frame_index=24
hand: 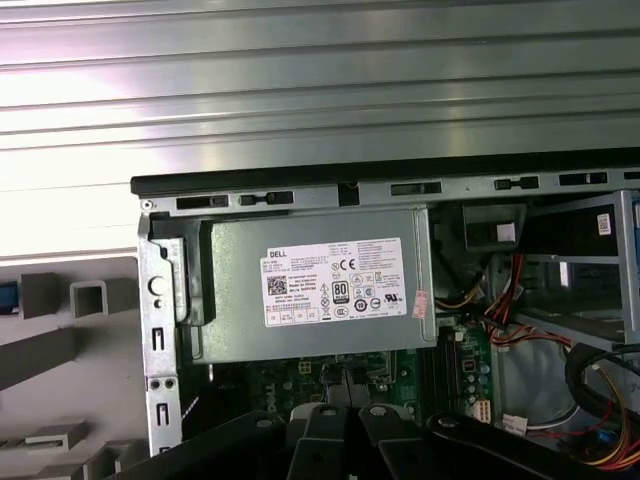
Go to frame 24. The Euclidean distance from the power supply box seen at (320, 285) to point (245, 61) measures 259 mm.
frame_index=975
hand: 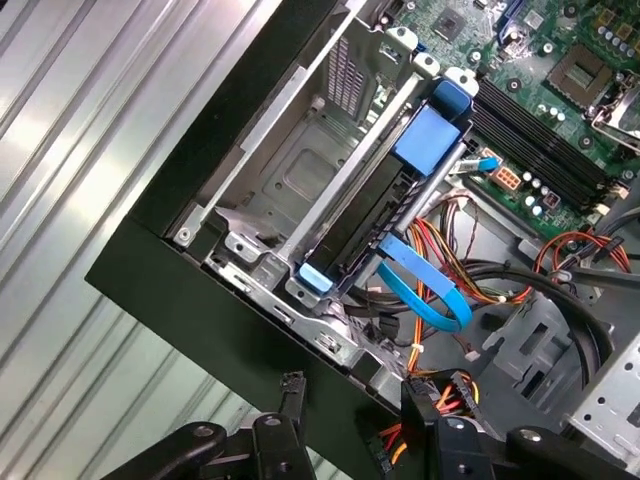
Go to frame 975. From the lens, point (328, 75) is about 274 mm away.
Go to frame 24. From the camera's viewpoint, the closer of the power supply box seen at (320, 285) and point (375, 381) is the power supply box seen at (320, 285).
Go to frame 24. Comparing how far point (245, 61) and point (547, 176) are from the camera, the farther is point (245, 61).
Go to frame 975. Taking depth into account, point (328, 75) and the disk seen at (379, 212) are 134 mm apart.
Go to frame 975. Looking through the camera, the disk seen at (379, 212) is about 191 mm away.
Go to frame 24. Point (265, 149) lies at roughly 370 mm from the camera.
